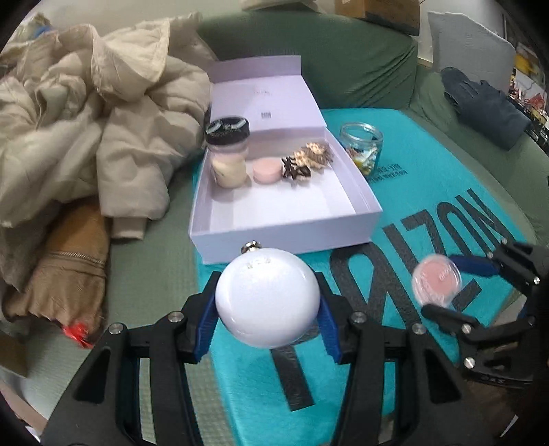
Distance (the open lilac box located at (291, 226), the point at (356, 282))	10.6 centimetres
